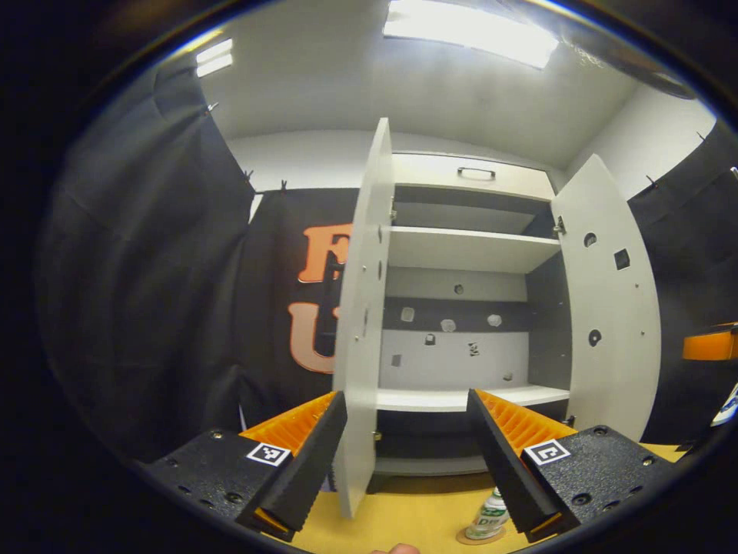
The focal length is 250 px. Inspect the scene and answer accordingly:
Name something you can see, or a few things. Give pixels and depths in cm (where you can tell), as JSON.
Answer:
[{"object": "open cabinet", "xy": [467, 250], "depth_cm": 64.3}, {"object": "counter", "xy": [410, 515]}]

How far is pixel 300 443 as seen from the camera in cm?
8.5

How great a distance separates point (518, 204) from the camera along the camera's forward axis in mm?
595

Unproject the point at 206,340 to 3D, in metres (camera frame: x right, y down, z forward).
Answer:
(-0.619, 0.257, 0.744)

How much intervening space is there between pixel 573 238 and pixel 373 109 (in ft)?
7.042

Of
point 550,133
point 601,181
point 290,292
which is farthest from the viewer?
point 550,133

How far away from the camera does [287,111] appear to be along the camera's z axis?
1.790m

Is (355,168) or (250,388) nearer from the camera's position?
(250,388)

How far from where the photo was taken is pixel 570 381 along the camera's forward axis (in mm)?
409

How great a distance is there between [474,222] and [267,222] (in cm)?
96.1

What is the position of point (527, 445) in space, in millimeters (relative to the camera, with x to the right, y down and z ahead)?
(63, 82, 63)

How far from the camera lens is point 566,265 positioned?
0.491 m

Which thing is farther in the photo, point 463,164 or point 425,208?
point 425,208

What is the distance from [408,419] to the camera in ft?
2.061

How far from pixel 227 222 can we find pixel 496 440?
1.163 meters

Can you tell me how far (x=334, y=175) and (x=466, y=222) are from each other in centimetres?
133.3

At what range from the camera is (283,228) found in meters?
1.141

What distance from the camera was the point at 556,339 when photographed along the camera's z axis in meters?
0.514
